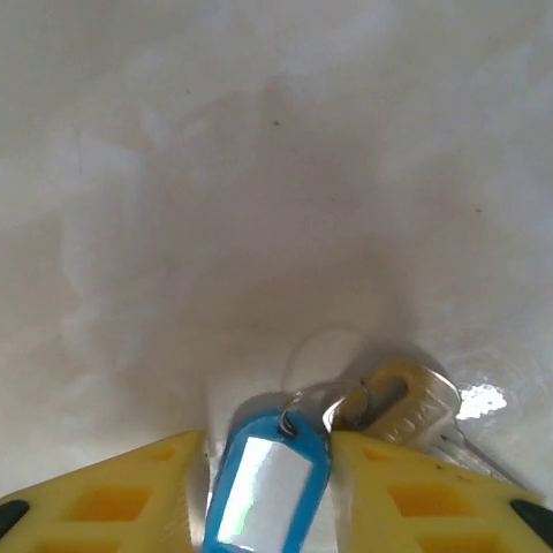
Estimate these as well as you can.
Query: If the arm is centered on the silvery key at pixel [416, 404] and needs to be centered on the blue tag at pixel [267, 485], does it move left or right in the camera view?
Result: left
Query: Would shifting the silvery key at pixel [416, 404] to the right, in the camera's view, reduce its clearance from the blue tag at pixel [267, 485]?
Result: no
